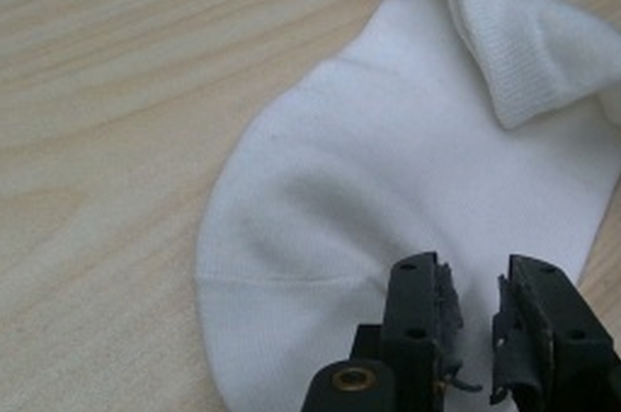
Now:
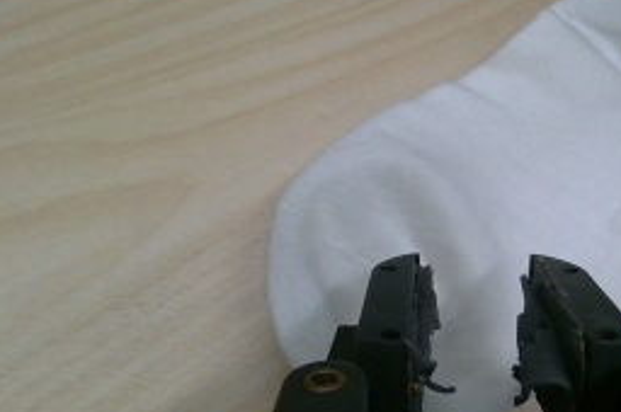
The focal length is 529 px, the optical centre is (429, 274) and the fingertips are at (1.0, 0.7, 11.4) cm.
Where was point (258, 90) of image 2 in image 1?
[161, 83]
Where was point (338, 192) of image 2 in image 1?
[254, 190]
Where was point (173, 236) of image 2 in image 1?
[62, 250]
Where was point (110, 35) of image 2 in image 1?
out of view
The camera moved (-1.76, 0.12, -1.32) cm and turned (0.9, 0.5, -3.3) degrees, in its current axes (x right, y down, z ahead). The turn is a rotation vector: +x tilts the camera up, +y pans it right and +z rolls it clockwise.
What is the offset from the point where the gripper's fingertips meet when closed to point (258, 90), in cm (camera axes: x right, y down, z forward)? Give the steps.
Same point in image 1: (161, 83)
Lens distortion: small
Without the rotation = (161, 83) rotated by (-0.9, -0.5, 3.3) degrees = (168, 76)
Shift in x = 168 - 258 = -90 px
Pixels from centre = 168 - 429 = -261 px
Depth = (focal length · move right - pixels from centre · move ahead) / shift = (529 · (-1.76) - (-261) · (-1.32)) / (-90) = (-931.04 - 344.52) / (-90) = -1275.56 / (-90) = 14.2 cm
Right of the camera = (x - centre x) · depth / focal length = (258 - 429) · 14.2 / 529 = -4.6 cm
Down from the camera = (y - centre y) · depth / focal length = (90 - 274) · 14.2 / 529 = -4.9 cm
From the fingertips = (right, down, depth) - fingertips = (-4.6, -4.9, 14.2) - (1.0, 0.7, 11.4) = (-5.6, -5.6, 2.8) cm
If I closed now, would that point be between the fingertips? no
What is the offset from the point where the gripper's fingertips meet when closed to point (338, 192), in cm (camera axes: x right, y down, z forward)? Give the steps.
Same point in image 1: (254, 190)
Lens distortion: small
Without the rotation = (254, 190) rotated by (-0.9, -0.5, 3.3) degrees = (254, 188)
Shift in x = 254 - 338 = -84 px
Pixels from centre = 254 - 429 = -175 px
Depth = (focal length · move right - pixels from centre · move ahead) / shift = (529 · (-1.76) - (-175) · (-1.32)) / (-84) = (-931.04 - 231) / (-84) = -1162.04 / (-84) = 13.8 cm
Right of the camera = (x - centre x) · depth / focal length = (338 - 429) · 13.8 / 529 = -2.4 cm
Down from the camera = (y - centre y) · depth / focal length = (192 - 274) · 13.8 / 529 = -2.1 cm
From the fingertips = (right, down, depth) - fingertips = (-2.4, -2.1, 13.8) - (1.0, 0.7, 11.4) = (-3.4, -2.8, 2.4) cm
If I closed now, would that point be between the fingertips? no
